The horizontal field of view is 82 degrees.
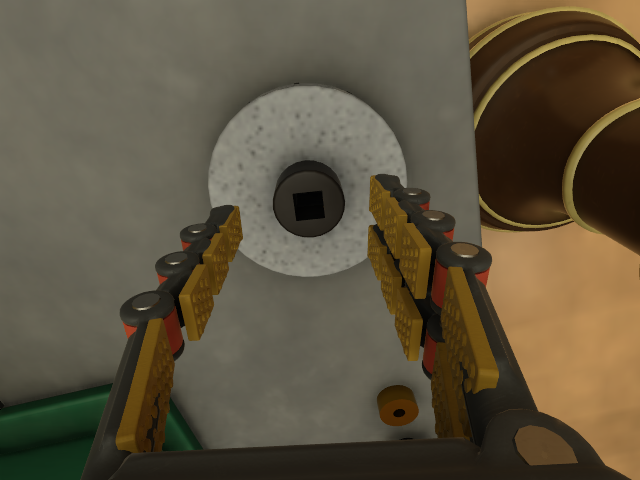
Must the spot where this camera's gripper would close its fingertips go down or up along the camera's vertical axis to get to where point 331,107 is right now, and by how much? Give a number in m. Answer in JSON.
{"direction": "up", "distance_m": 0.073}

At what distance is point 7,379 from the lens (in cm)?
32.2

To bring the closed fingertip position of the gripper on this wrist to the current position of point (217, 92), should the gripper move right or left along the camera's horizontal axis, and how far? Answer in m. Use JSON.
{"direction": "left", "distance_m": 0.056}

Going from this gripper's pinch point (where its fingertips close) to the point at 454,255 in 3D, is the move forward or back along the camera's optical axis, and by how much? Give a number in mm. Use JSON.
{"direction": "back", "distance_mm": 67}

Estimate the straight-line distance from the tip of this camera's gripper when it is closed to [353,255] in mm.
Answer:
89

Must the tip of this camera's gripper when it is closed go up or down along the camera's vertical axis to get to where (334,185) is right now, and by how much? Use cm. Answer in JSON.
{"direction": "up", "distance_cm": 2.9}

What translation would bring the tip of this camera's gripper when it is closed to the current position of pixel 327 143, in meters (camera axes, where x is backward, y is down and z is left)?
(-0.049, -0.055, -0.011)

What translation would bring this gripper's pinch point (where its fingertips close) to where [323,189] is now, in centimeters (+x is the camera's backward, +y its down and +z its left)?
(-3.8, -2.7, -0.9)

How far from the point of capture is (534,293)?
129.2 cm

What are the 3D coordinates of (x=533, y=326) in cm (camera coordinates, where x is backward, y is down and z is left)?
(-135.9, 31.9, -78.8)

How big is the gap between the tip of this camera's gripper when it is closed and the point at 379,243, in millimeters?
34

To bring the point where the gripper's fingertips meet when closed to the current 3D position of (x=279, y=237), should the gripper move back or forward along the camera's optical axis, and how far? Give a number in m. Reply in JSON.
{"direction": "forward", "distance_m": 0.075}

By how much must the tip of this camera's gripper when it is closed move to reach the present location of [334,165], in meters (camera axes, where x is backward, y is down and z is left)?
(-0.055, -0.043, -0.016)

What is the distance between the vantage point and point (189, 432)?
352 mm

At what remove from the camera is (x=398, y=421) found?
342mm

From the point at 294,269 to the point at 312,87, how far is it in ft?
0.386

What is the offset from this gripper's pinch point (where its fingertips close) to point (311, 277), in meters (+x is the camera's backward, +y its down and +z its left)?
(-0.118, 0.031, 0.000)

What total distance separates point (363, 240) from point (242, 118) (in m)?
0.108

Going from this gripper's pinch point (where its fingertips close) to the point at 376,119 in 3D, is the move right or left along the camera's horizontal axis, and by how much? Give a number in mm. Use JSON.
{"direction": "right", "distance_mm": 39}

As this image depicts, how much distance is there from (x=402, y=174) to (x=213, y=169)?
0.378 feet
